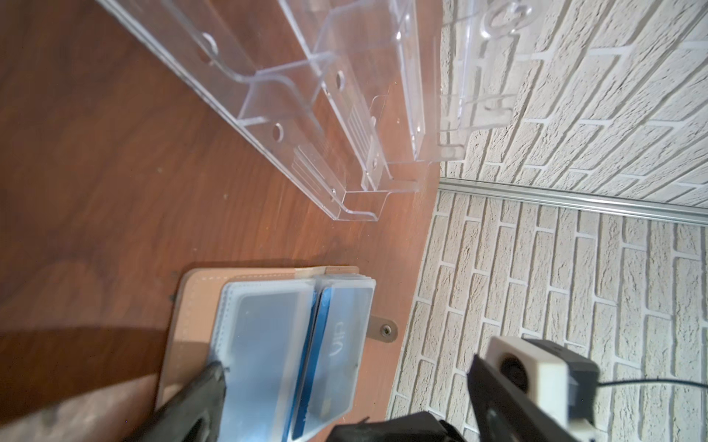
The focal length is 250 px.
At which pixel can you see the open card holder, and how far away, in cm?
(196, 307), 8.9 cm

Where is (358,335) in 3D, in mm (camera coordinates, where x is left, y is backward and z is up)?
(-7, -188, -76)

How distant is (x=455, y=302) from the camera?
0.734 meters

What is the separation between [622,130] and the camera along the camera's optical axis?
0.469 m

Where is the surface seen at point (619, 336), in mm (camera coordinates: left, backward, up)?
(-649, -590, -242)

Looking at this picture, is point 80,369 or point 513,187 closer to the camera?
point 80,369

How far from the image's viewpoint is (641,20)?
31.8 cm

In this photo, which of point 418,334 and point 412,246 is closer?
point 412,246

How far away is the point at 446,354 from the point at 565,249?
0.426 metres

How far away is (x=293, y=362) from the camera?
133mm

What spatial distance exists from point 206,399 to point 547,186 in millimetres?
890

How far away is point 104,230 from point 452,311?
796 mm

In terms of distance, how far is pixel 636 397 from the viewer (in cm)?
55.0

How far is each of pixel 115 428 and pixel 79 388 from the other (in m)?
0.020

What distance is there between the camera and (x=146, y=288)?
7.6 centimetres

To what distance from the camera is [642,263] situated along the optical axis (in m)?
0.615

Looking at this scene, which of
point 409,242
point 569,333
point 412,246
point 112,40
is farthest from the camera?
point 569,333

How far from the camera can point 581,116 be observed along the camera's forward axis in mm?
469
